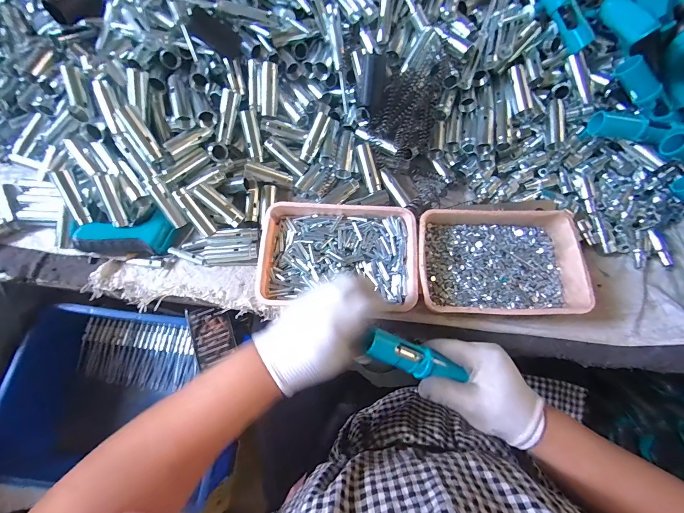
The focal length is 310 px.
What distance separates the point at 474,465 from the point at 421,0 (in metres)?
0.562

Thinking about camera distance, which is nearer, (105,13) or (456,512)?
(456,512)

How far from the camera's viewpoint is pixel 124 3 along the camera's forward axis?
0.396 meters

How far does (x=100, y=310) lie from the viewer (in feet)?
1.967

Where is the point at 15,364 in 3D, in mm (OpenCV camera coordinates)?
(-590, 195, 555)

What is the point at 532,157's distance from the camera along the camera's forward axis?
45.4 cm

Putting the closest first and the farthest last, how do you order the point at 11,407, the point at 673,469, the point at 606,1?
the point at 606,1 → the point at 11,407 → the point at 673,469

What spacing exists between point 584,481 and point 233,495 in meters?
0.862

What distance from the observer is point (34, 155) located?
451 mm

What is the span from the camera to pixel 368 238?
0.424 metres

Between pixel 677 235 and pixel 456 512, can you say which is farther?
pixel 677 235

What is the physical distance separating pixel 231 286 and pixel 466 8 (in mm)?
518

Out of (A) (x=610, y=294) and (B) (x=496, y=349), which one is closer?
(B) (x=496, y=349)

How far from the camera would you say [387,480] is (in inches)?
9.76

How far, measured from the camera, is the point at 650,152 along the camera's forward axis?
427 millimetres

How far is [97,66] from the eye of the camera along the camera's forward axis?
0.386 m

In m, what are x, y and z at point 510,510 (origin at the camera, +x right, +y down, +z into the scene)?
(0.121, 0.183, 0.222)

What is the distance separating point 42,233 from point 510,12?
2.435 ft

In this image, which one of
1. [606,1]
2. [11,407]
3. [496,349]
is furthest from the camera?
[11,407]

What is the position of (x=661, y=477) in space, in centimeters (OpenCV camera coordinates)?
(28.9, 20.0, 27.8)

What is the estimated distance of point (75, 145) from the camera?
399mm

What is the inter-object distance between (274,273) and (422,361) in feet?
0.686

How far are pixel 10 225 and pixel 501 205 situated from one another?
70.0 centimetres
